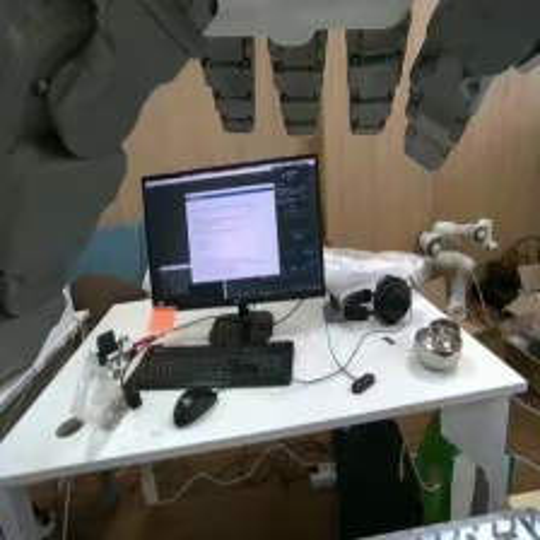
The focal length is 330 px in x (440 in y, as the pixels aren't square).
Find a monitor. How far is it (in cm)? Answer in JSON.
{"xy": [244, 235], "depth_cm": 100.8}
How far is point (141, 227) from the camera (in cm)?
239.4
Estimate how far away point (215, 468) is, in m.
1.61
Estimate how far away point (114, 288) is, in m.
2.15
